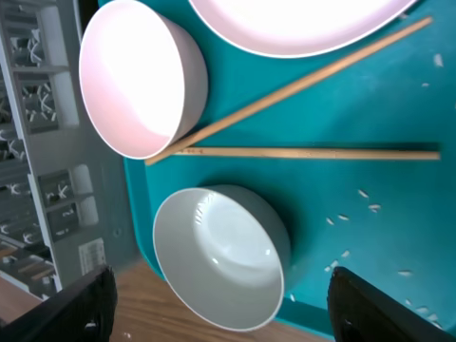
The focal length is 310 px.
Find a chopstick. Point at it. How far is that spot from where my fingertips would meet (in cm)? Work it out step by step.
Where the fingertips would meet: at (220, 282), depth ≈ 9.5 cm
Chopstick: at (338, 66), depth ≈ 19.3 cm
Ahead = object depth − fingertip depth = 19.3 − 9.5 = 9.8 cm
Right of the fingertips ≈ 7.4 cm
Down from the fingertips ≈ -10.0 cm
Total distance = √(ahead² + right² + down²) = √(9.8² + 7.4² + (-10.0)²) = 15.8 cm
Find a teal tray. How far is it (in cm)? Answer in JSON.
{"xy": [370, 108], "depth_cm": 19.3}
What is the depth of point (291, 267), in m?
0.254
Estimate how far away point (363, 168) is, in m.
0.204
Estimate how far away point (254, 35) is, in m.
0.209
